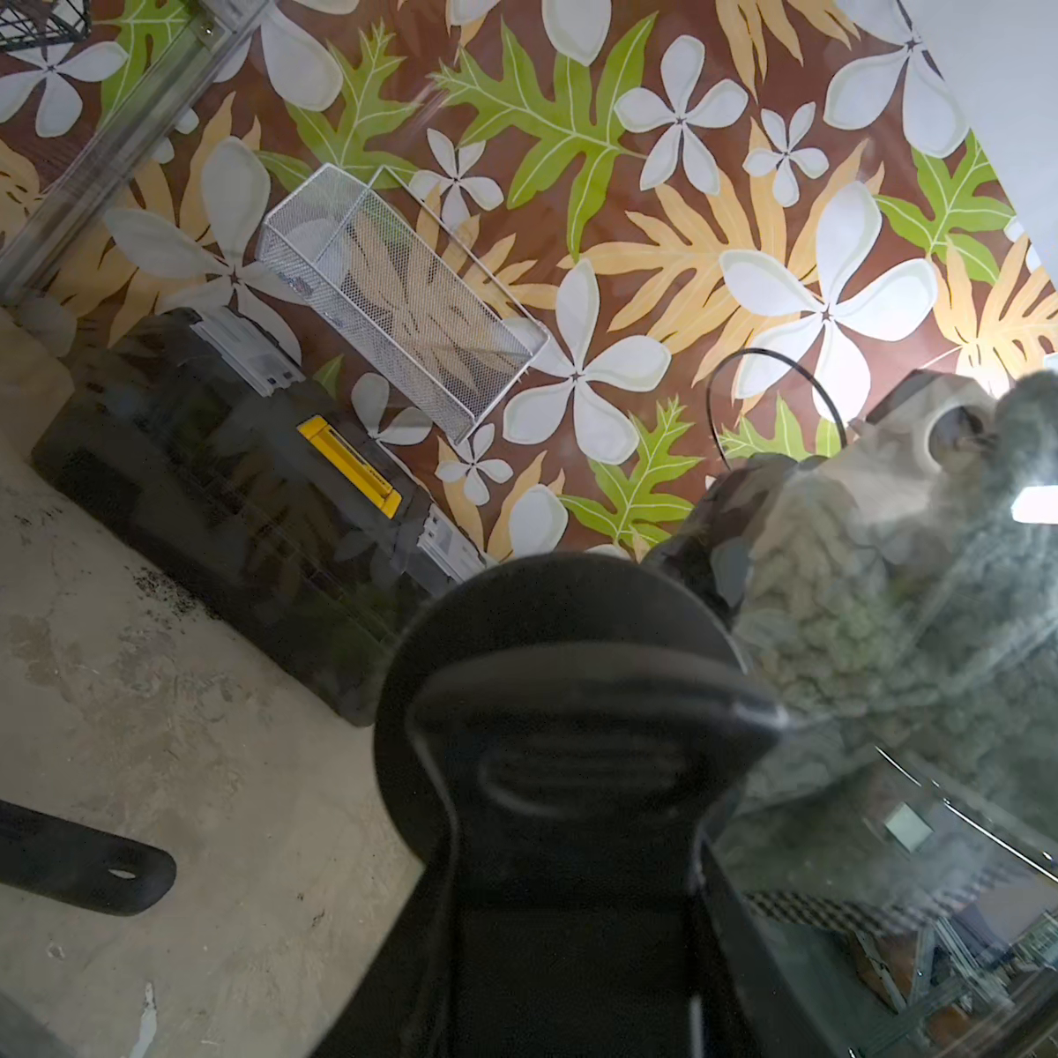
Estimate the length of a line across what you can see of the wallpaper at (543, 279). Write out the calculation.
Actual span ≈ 121.5 cm
Endpoints: (51, 279), (1048, 279)
Span in pixels = 1048 - 51 = 997 px
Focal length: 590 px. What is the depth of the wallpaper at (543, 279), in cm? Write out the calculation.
Distance = focal length × actual span / span in pixels = 590 × 121.5 / 997 = 71.9 cm
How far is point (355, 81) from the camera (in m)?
0.659
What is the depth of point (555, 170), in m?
0.686
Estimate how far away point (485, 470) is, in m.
0.767
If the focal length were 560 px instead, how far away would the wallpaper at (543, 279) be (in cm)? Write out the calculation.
Distance = focal length × actual span / span in pixels = 560 × 121.5 / 997 = 68.2 cm
